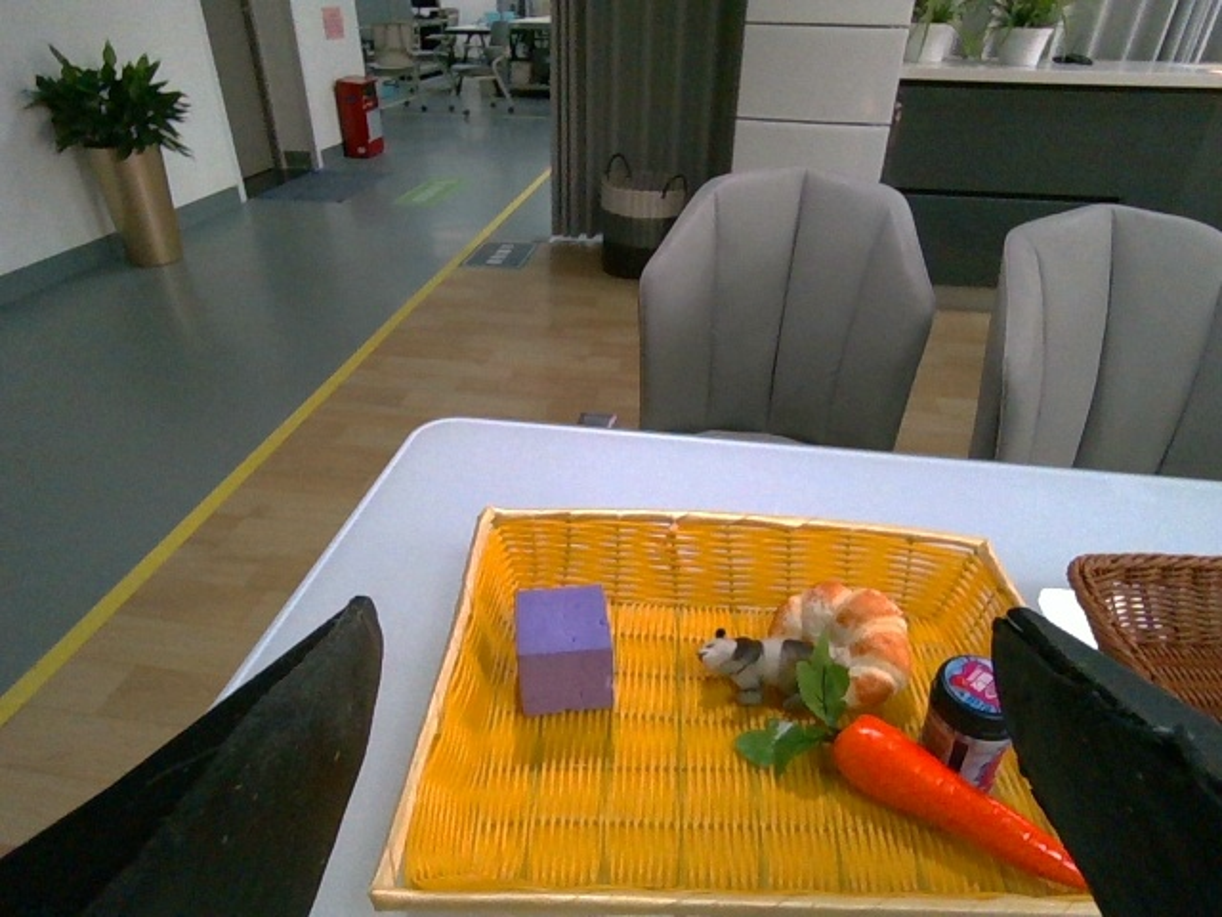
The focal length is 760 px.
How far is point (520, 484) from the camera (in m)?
0.763
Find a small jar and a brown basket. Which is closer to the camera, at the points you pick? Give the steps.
Small jar: pixel (965, 734), depth ≈ 41.2 cm
Brown basket: pixel (1152, 606), depth ≈ 55.4 cm
Compare the depths: 41.2 < 55.4
Closer: small jar
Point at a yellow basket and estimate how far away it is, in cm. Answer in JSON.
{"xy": [631, 810], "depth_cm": 43.6}
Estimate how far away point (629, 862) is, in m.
0.411
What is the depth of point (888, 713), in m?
0.493
